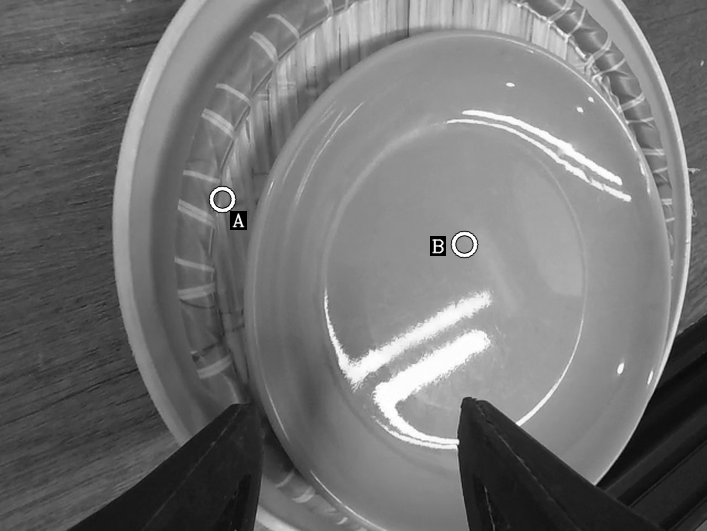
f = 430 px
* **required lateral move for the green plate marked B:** Right
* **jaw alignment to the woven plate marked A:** 3.3 cm to the left / 4.3 cm up
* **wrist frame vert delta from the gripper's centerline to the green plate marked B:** 2.1 cm up
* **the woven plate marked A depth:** 10.4 cm
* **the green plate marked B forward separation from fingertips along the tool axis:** 5.7 cm
